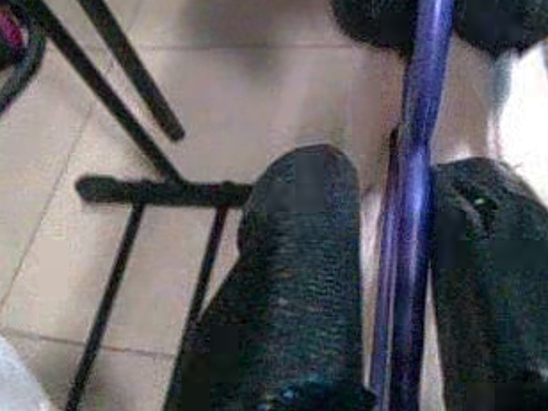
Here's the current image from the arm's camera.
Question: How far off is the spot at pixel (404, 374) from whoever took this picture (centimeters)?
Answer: 8.9 cm.

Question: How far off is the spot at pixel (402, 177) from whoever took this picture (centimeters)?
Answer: 9.4 cm.

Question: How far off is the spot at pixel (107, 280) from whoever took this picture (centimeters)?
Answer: 110.8 cm.

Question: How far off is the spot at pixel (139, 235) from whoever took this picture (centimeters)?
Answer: 112.7 cm.

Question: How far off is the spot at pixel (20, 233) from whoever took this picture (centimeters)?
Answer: 119.7 cm.

